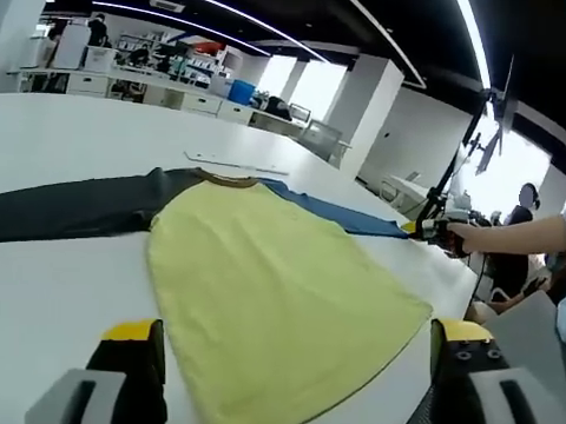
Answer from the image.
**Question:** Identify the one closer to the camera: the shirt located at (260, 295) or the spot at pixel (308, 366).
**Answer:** Going with the spot at pixel (308, 366).

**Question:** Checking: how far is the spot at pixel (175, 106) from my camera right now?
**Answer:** The camera is 2148 millimeters from the spot at pixel (175, 106).

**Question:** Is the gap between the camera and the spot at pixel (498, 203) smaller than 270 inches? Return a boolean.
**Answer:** True

